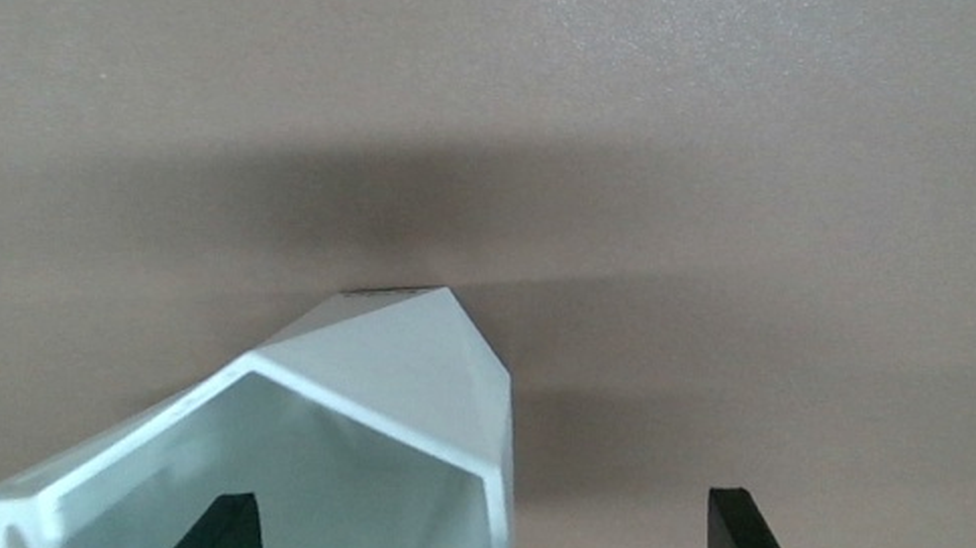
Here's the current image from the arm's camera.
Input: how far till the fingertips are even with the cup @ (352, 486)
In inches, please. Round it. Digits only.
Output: 2
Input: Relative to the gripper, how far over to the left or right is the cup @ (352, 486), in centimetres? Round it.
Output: left: 4
